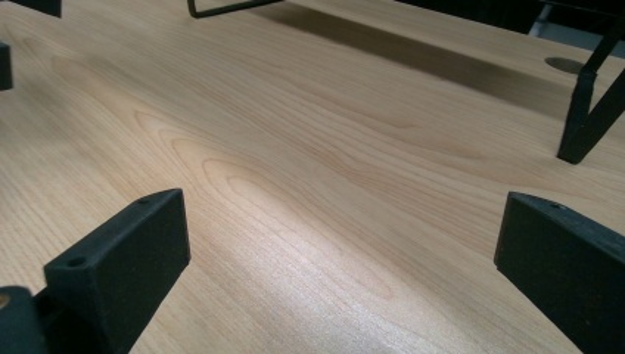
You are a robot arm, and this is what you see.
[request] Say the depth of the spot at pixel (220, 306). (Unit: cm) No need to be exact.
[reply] Seen from the camera, the spot at pixel (220, 306) lies at a depth of 18 cm.
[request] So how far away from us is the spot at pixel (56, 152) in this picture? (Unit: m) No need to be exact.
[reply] Measured from the camera, the spot at pixel (56, 152) is 0.27 m away.
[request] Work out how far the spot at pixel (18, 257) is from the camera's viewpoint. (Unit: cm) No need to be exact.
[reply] The z-distance from the camera to the spot at pixel (18, 257) is 20 cm.
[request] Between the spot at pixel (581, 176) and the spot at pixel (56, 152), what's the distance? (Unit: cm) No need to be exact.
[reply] From the spot at pixel (581, 176) to the spot at pixel (56, 152) it is 47 cm.
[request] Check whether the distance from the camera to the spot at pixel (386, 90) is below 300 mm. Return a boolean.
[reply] false
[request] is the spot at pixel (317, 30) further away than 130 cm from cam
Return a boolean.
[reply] false
